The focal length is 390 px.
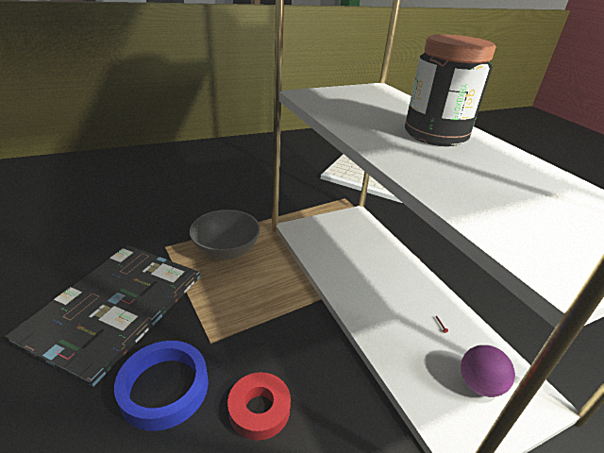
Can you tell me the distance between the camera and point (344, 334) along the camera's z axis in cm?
53.8

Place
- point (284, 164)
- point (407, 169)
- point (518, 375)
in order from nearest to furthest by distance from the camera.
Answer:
point (407, 169) < point (518, 375) < point (284, 164)

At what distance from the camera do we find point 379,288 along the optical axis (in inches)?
23.38

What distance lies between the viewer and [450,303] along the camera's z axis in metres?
0.577

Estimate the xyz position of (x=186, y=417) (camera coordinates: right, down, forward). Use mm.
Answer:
(-126, 208, 428)

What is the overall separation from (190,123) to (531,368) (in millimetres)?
937

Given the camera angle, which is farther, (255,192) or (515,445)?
(255,192)

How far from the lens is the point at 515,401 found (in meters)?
0.282

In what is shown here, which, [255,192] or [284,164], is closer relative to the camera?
[255,192]

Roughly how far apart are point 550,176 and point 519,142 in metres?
0.871

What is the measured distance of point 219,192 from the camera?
0.825 metres

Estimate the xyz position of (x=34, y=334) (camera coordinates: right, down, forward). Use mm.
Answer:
(-335, 135, 492)

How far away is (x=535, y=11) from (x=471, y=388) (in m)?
1.278

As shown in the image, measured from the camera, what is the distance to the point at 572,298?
25.1 cm

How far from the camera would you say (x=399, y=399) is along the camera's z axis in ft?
1.466

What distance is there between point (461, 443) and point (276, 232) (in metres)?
0.429

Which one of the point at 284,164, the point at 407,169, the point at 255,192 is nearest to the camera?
the point at 407,169

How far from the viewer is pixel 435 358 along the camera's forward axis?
49.6cm

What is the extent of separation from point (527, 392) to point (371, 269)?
362 mm

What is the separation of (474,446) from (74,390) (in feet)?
1.457

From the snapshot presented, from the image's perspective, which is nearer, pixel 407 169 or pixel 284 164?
pixel 407 169

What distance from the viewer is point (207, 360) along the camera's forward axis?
1.611 feet

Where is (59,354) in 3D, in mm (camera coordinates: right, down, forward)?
(-291, 154, 471)
